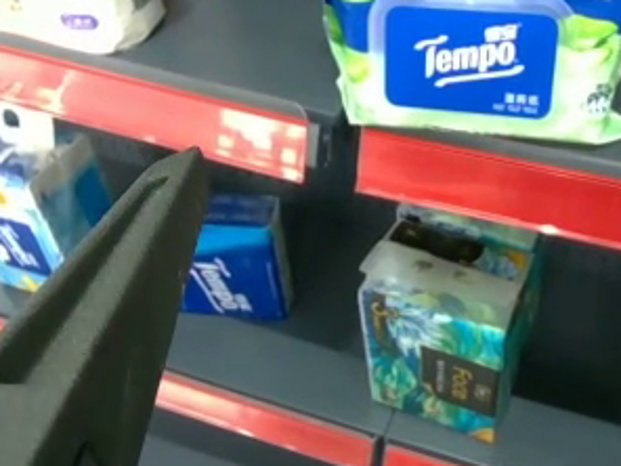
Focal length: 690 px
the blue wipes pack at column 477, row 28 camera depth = 0.36 m
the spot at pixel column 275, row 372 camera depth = 0.76 m
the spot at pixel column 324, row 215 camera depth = 0.91 m
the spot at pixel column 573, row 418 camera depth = 0.68 m
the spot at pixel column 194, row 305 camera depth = 0.82 m
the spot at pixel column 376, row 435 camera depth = 0.70 m
